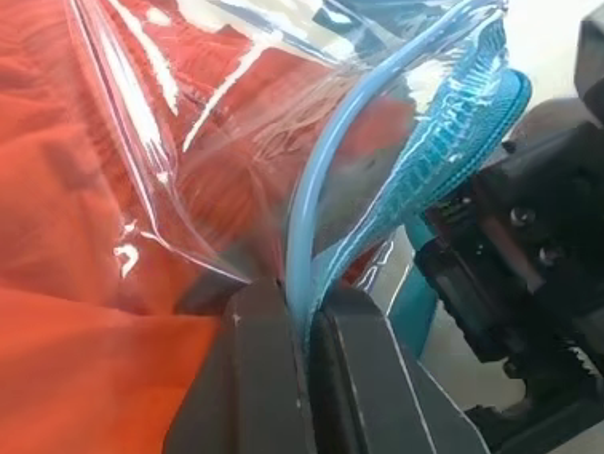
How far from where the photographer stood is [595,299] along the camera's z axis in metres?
0.145

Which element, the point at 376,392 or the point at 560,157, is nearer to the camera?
the point at 376,392

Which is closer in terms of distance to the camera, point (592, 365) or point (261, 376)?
point (261, 376)

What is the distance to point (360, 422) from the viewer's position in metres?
0.063

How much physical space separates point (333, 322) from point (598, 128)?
0.098 meters

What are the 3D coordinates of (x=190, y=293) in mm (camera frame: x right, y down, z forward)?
(-20, 12, 113)

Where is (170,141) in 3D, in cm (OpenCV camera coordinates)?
(-2.7, -1.8, 13.0)

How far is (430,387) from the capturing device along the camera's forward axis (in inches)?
2.70

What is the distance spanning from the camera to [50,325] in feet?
0.332

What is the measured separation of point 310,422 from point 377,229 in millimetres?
38

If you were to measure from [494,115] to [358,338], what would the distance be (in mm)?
58

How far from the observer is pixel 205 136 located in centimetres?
13.2

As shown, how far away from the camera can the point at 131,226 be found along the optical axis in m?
0.117

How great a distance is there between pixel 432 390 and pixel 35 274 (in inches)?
2.89

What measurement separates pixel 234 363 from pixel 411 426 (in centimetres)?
1.9

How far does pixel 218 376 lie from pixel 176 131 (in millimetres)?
75

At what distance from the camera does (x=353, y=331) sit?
74 mm

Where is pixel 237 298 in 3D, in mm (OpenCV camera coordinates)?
(-9, 9, 82)

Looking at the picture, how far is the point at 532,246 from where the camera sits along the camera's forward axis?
0.490ft

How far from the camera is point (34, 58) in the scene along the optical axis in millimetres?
141
